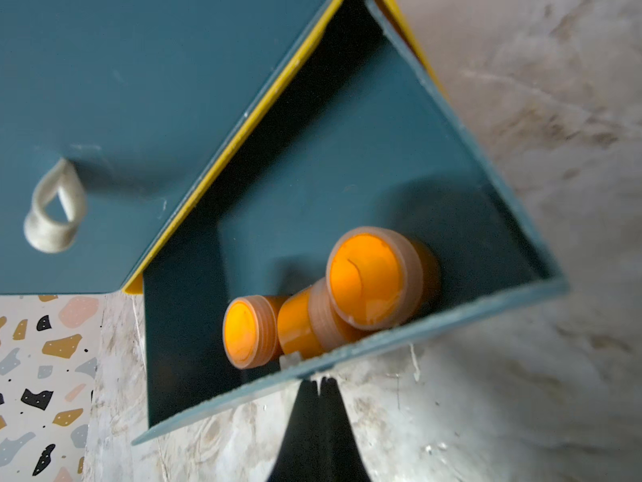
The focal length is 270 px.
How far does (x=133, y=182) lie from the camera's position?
0.301 ft

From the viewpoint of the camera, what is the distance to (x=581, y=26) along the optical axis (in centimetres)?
9.3

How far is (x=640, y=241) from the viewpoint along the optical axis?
0.257 feet

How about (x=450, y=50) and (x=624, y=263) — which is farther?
(x=450, y=50)

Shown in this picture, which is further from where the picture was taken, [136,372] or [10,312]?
[10,312]

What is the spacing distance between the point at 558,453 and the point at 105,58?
0.522ft

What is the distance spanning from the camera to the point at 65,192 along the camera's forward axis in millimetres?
76

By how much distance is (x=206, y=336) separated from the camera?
17.8 cm

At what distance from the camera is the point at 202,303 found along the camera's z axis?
182 millimetres

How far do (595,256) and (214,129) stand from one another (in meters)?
0.124

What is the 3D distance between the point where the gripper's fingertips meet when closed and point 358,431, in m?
0.052

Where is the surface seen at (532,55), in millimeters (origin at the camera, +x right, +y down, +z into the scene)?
(80, -65, 102)

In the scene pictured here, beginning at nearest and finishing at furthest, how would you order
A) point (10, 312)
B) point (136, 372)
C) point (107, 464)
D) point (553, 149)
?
point (553, 149) < point (136, 372) < point (107, 464) < point (10, 312)

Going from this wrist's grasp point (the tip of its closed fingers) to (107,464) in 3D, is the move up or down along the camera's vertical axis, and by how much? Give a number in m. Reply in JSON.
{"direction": "down", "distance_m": 0.246}

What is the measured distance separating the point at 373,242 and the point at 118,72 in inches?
3.19

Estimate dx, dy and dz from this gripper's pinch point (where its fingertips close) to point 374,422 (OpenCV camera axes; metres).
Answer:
(0.024, 0.028, 0.030)

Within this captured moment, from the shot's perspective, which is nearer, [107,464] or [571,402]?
[571,402]

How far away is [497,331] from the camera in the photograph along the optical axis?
98mm

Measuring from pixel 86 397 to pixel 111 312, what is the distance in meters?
0.207

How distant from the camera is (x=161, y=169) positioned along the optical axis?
91 millimetres

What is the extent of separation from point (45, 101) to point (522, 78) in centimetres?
15.1

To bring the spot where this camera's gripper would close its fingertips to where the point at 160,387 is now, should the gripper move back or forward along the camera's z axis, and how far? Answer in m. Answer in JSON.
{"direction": "forward", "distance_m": 0.058}

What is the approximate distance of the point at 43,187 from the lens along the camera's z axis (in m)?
0.072

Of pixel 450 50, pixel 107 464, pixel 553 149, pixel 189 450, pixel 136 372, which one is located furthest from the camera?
pixel 107 464

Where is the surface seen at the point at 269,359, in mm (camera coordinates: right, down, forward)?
(-24, 52, 127)

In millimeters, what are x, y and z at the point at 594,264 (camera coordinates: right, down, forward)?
(85, 7, 84)

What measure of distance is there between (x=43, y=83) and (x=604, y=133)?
15.6 cm
